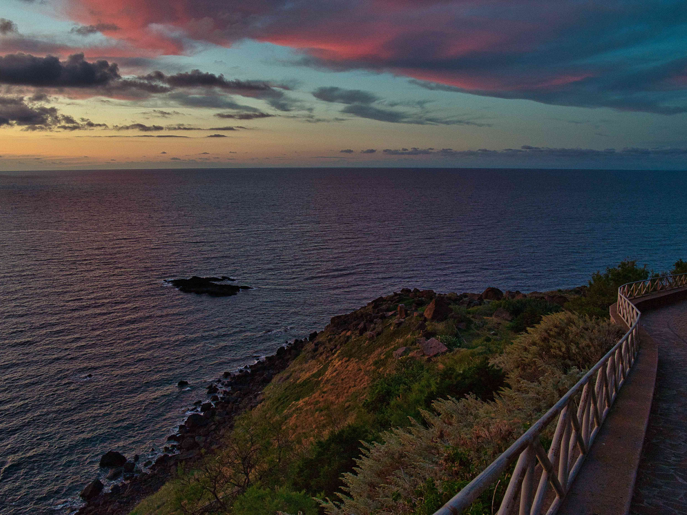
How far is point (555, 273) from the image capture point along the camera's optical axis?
61.2m

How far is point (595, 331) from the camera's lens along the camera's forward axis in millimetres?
13130

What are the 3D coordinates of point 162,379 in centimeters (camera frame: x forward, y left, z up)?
(3502, 1441, -979)

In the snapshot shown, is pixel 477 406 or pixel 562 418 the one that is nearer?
pixel 562 418

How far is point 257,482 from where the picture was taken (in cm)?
1587

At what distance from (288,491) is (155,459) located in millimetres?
18696

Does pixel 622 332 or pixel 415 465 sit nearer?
pixel 415 465

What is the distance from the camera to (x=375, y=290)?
179 ft

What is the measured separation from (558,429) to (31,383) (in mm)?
39267

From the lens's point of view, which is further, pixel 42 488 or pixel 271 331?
pixel 271 331

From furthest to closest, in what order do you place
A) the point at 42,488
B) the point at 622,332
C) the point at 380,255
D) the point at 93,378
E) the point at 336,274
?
the point at 380,255, the point at 336,274, the point at 93,378, the point at 42,488, the point at 622,332

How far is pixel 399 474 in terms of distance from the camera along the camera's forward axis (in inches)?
281

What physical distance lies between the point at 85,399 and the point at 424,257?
51678 mm

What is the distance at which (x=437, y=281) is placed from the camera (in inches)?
2267

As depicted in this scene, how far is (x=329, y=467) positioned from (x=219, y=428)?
17.4 metres

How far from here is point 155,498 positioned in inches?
885

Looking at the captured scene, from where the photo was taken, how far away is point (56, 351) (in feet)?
126

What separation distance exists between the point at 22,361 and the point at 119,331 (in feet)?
26.2

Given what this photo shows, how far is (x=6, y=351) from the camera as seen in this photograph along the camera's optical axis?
38085mm

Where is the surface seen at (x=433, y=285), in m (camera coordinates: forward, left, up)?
(55.37, -11.42, -3.64)

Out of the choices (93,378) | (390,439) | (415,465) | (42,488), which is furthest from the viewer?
(93,378)

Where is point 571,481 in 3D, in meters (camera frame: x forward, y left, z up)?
(6.46, -3.38, -3.33)

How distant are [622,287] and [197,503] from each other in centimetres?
2365
